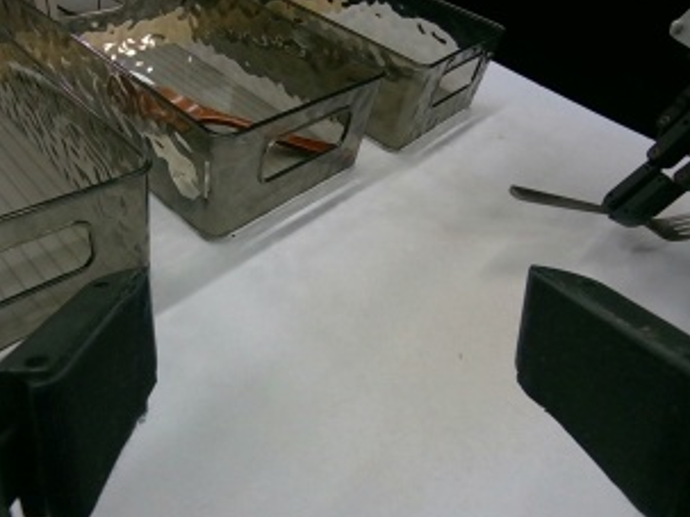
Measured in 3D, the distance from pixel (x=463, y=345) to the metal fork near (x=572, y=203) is 19.6 cm.
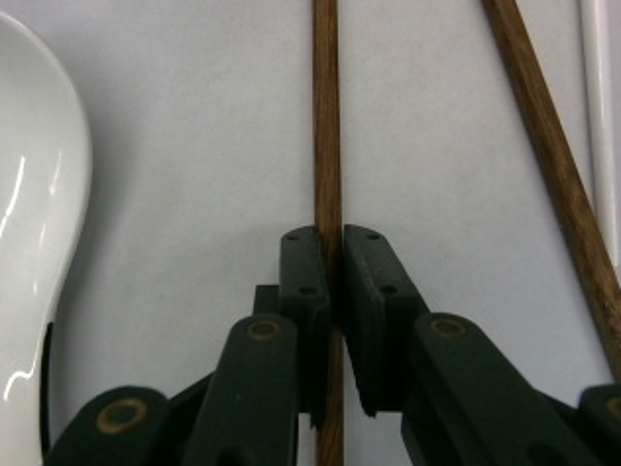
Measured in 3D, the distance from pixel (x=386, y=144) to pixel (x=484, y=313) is 5.1 cm.
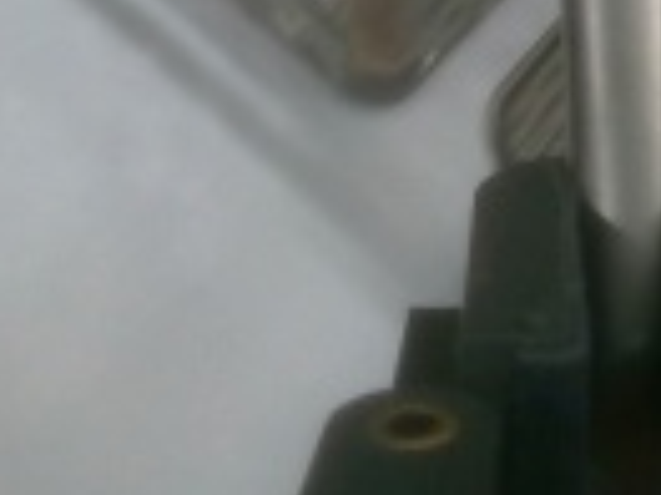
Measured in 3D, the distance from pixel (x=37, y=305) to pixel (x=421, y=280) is 8.0 cm.
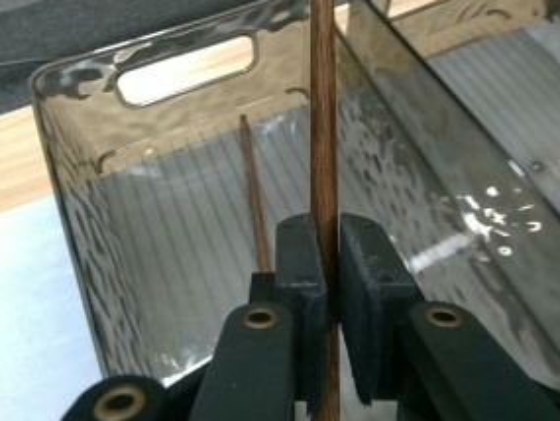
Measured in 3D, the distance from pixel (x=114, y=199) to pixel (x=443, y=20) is 25.5 cm.
